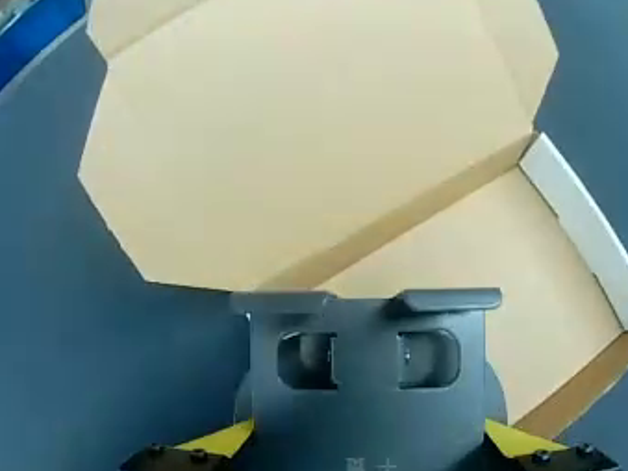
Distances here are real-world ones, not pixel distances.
- Report the point-to-point distance between the point at [397, 106] and the point at [141, 319]. Use a full sentence.
- The Euclidean distance from the point at [397, 106] to the point at [141, 319] measures 207 mm.
- Depth ordering question: the point at [141, 319] in front of the point at [397, 106] relative to the camera? Write 1 for yes and 0 for no.
- 0
- What is the depth separation between the point at [243, 62] and the point at [102, 325], the farther of the two? Use a full sentence.
- The range offset of the point at [102, 325] beyond the point at [243, 62] is 75 mm.
- Out of the point at [121, 336] and the point at [545, 47], which one is the farther away? Use a full sentence.
- Looking at the point at [121, 336] and the point at [545, 47], the one further back is the point at [121, 336].
- What is the depth value of the point at [449, 312]? Use a full sentence.
- Relative to the camera, the point at [449, 312] sits at a depth of 94 mm.
- The point at [102, 325] and the point at [121, 336]: distance? Use a full sentence.
- The straight-line distance between the point at [102, 325] and the point at [121, 336] is 20 mm.
